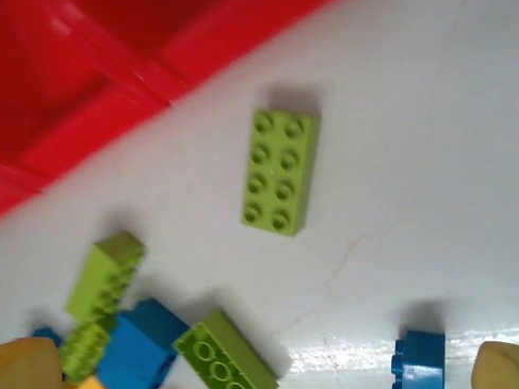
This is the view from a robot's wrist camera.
Work out how far the gripper fingertips are from the lone green brick located at x=281, y=172. Tell me briefly.
Answer:
roughly 13.3 cm
